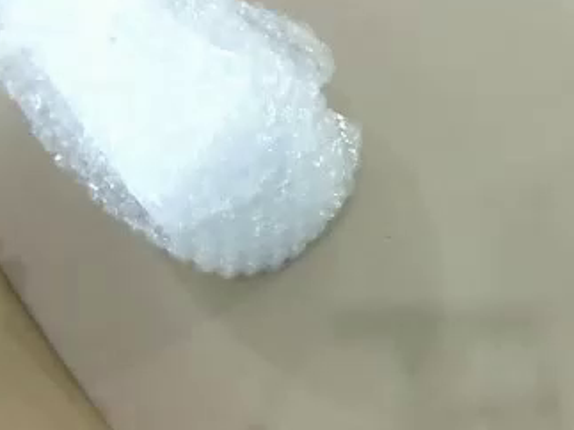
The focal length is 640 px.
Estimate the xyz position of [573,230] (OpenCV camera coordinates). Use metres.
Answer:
(0.111, 0.004, 0.235)

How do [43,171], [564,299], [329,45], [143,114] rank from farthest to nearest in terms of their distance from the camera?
[43,171], [329,45], [564,299], [143,114]

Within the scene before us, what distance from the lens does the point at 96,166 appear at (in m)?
0.205

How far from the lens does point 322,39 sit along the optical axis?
0.911 feet

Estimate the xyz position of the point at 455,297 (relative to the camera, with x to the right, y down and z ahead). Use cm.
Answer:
(6.4, 3.1, 24.0)

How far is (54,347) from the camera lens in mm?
271

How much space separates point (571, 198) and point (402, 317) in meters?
0.082

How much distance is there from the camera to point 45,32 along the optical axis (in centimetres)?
21.6

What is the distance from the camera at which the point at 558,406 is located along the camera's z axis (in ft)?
0.725

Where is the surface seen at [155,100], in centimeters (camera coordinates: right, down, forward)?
(-4.1, -3.6, 19.7)

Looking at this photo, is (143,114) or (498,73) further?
(498,73)

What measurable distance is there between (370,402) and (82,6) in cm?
18.1

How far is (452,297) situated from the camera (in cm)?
24.0

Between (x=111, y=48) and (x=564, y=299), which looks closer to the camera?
(x=111, y=48)

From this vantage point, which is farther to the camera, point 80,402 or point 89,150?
point 80,402

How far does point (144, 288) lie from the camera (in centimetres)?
27.0

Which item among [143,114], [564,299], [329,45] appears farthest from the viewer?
[329,45]

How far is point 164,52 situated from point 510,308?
155 mm

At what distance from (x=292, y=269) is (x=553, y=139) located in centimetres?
11.8

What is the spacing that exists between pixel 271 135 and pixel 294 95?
0.052 ft

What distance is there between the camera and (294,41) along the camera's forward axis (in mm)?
210

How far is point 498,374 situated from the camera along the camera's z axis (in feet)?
0.751

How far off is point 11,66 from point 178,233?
3.69 inches
